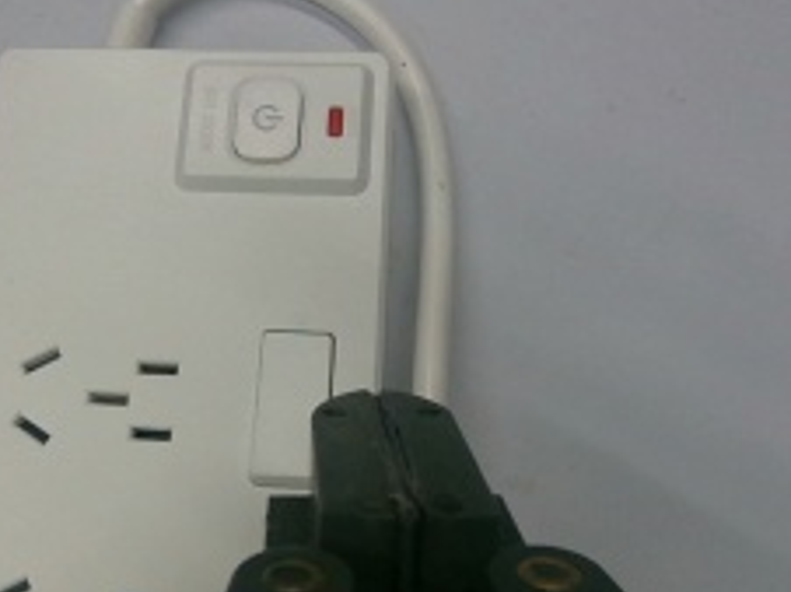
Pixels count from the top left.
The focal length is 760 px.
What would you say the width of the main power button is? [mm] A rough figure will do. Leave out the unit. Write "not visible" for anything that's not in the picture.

13

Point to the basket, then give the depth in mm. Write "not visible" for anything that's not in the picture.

not visible

